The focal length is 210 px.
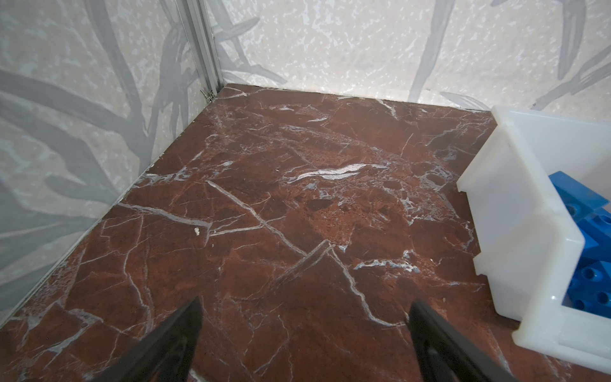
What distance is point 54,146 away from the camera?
221 millimetres

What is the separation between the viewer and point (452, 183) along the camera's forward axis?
0.249 meters

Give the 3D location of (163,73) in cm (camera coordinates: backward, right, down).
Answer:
(-33.7, -22.2, -17.0)

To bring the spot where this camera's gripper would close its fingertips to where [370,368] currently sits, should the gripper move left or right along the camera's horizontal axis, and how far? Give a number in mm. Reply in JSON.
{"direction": "right", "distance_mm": 45}

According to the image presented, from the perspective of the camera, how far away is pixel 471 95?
0.383 m

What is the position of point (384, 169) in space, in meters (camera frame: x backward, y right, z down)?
(-0.263, 0.097, -0.023)

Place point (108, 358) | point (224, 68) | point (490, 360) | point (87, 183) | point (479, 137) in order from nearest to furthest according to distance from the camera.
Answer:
point (490, 360), point (108, 358), point (87, 183), point (479, 137), point (224, 68)

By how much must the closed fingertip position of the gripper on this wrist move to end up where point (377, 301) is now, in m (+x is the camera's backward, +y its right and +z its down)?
(-0.074, 0.058, 0.031)

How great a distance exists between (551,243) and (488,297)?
7.3cm

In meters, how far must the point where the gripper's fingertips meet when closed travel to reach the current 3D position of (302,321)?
0.076

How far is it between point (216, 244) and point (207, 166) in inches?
4.15

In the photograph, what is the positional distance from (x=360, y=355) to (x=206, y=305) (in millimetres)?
117

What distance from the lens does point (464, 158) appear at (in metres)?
0.277

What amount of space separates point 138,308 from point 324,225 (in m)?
0.161

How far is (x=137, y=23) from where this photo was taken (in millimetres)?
286

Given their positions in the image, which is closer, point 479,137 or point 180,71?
point 479,137

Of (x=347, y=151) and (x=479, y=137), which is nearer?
(x=347, y=151)

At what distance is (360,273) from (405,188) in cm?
11.3

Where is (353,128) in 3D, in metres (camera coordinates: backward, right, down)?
(-0.318, 0.072, -0.085)

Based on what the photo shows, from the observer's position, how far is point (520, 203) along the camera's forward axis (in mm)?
154

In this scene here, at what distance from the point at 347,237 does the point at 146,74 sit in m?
0.350

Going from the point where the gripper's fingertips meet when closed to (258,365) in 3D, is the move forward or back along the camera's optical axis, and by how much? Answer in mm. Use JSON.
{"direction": "forward", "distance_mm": 48}

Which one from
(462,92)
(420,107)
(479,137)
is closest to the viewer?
(479,137)

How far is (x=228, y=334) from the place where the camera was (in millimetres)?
153

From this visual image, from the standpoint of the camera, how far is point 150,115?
32.6cm

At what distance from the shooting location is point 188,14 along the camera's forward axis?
0.352 meters

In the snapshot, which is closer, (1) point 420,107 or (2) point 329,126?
(2) point 329,126
